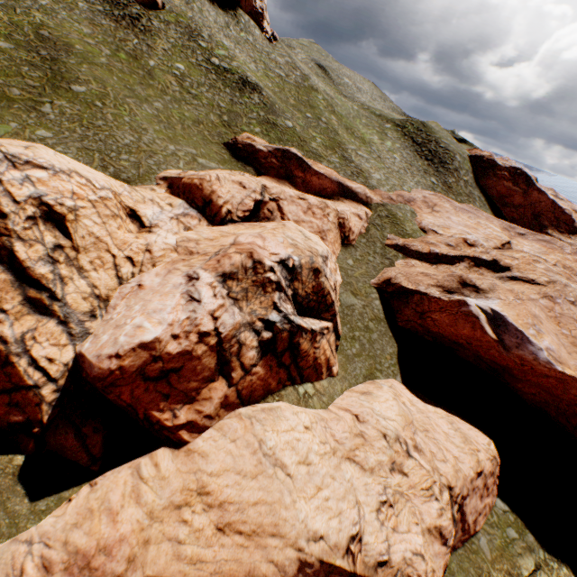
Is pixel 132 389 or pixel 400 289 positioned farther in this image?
pixel 400 289

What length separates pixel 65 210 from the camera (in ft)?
46.2

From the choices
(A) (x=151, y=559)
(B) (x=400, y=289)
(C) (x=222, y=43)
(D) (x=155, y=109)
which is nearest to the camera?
(A) (x=151, y=559)

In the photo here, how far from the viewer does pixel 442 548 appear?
44.1 ft

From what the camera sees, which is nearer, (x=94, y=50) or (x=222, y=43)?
(x=94, y=50)

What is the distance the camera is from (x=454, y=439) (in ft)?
60.7

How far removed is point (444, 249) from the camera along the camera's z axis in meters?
31.8

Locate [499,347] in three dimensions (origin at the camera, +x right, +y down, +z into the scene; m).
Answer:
(16.08, 4.49, 21.94)

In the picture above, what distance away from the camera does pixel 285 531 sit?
39.5ft

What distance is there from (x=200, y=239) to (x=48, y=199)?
27.3 ft

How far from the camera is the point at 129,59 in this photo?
31.8 metres

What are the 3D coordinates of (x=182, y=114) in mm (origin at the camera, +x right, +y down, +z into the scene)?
(-11400, -18774, 31047)

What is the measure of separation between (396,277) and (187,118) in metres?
27.5

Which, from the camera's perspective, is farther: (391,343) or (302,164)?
(302,164)

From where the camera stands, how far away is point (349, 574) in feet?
37.9

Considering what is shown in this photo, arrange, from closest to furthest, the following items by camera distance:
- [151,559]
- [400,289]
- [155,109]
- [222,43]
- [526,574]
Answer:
[151,559], [526,574], [400,289], [155,109], [222,43]

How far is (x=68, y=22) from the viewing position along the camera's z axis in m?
30.4

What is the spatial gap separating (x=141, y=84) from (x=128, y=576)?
3874cm

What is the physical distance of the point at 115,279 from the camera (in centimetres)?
1595

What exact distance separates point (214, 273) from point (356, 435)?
11849mm

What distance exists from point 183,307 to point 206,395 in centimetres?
441

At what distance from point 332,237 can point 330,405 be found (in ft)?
50.9

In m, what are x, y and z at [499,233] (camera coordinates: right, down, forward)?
(29.12, -7.67, 39.91)
